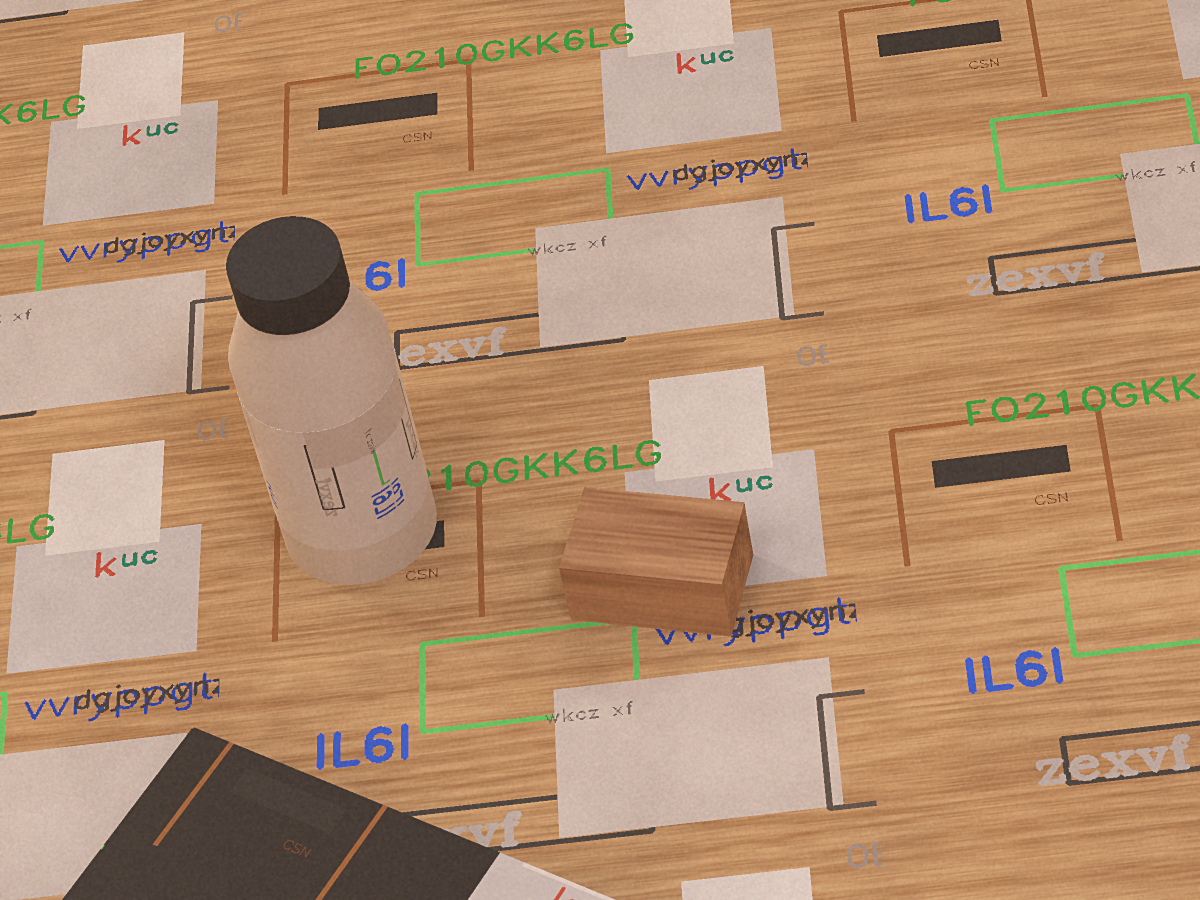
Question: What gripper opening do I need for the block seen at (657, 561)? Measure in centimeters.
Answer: 3.5 centimetres

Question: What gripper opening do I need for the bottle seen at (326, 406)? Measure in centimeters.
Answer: 4.2 centimetres

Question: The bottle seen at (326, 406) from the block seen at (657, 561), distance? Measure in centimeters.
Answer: 9.7 centimetres

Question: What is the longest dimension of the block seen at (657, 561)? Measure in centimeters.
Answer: 5.0 centimetres

